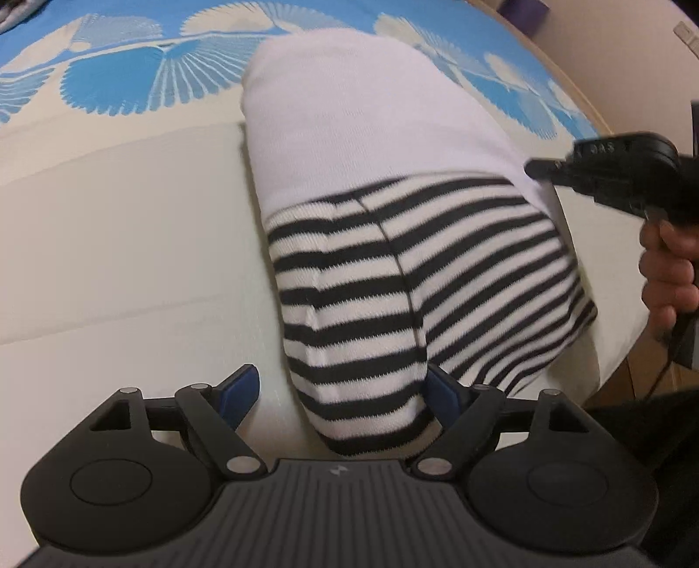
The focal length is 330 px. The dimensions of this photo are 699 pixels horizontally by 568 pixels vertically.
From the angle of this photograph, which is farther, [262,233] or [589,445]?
[262,233]

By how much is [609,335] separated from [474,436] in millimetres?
388

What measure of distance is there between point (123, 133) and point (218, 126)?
0.275 feet

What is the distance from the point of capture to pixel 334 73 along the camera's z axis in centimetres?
16.8

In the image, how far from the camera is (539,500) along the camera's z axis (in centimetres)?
4.3

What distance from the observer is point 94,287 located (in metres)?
0.155

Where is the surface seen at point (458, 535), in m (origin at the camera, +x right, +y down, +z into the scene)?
(0.019, 0.040, 0.040)

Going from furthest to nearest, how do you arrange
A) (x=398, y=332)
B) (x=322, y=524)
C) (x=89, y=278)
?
(x=89, y=278), (x=398, y=332), (x=322, y=524)

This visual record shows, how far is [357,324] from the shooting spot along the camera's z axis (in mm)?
135

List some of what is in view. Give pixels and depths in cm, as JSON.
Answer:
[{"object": "small garment", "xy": [385, 144], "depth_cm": 16.0}, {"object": "bed sheet", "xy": [131, 262], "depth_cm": 16.8}]

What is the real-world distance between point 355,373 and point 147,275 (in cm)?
13.4

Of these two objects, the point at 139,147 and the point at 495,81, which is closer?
the point at 139,147

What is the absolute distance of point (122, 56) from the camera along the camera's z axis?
0.764 ft

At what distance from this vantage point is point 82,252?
158 millimetres

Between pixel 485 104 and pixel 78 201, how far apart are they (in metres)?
0.520

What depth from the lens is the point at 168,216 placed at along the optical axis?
0.186 metres

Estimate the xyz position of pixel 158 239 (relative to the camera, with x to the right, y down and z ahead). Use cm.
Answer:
(-11.5, -3.3, 17.8)

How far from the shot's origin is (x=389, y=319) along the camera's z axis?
0.135 m
